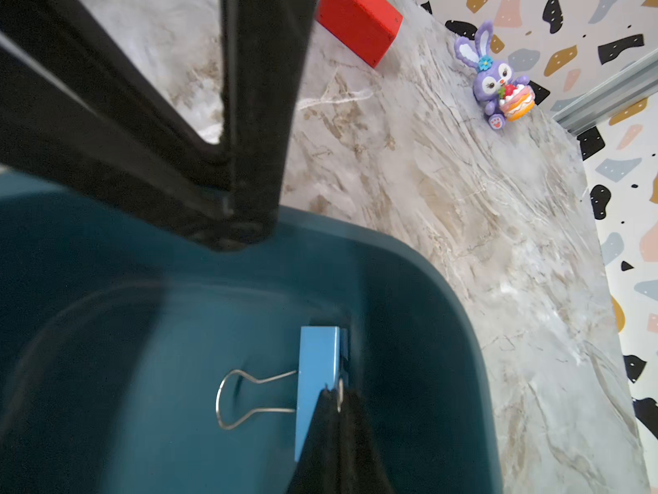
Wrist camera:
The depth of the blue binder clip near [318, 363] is 11.0 centimeters.
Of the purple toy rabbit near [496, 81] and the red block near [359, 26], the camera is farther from the purple toy rabbit.
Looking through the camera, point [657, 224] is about 31.0 centimeters away.
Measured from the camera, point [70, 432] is 9.7 centimeters away.
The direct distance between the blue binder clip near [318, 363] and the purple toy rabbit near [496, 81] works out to 30.0 centimeters.
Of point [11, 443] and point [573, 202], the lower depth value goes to point [11, 443].
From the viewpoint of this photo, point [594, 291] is 29.2 centimeters away.
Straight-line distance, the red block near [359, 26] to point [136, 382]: 24.0 centimeters.
